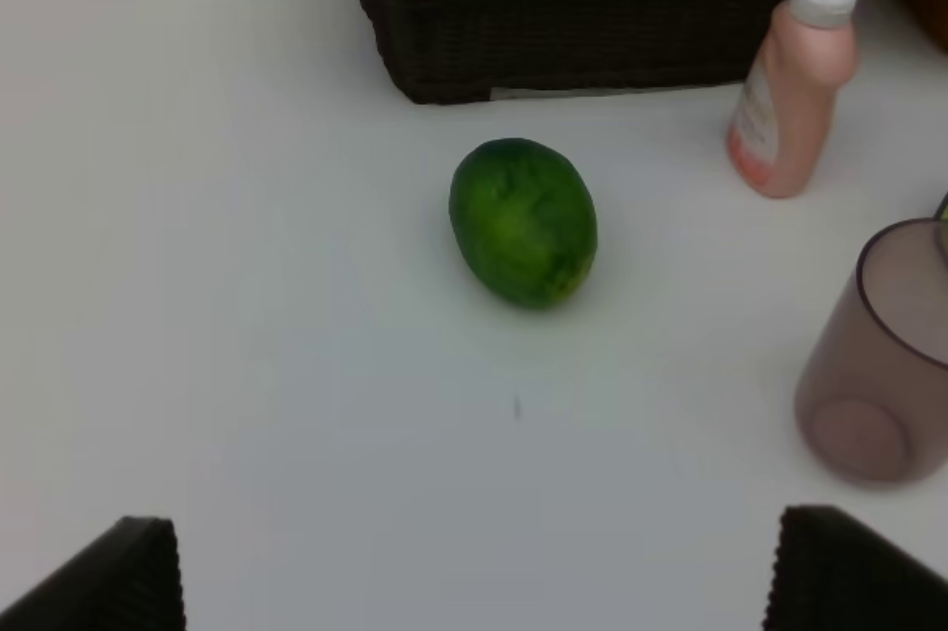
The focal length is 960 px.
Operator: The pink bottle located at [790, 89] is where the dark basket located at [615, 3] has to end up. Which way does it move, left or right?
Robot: Right.
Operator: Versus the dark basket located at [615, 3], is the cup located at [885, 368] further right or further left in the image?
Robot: Right.
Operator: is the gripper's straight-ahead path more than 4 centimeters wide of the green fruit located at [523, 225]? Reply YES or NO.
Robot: YES.
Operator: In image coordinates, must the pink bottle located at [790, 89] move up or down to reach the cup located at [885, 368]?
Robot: Down.
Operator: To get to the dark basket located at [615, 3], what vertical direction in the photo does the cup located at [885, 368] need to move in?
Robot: Up.
